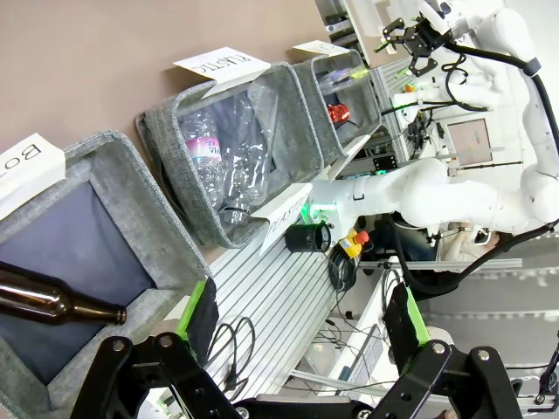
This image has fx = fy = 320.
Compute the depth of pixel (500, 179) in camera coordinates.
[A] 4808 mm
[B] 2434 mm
B
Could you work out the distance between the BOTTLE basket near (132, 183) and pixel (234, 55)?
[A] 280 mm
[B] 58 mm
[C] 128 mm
A
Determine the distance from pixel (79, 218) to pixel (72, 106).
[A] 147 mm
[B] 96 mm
A
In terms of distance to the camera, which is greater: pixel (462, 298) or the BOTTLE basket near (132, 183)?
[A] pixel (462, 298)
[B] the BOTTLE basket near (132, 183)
A
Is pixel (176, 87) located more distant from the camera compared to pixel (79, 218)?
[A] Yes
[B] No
A
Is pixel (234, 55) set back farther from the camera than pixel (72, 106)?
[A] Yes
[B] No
A
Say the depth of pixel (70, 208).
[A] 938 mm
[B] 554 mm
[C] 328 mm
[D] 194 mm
C
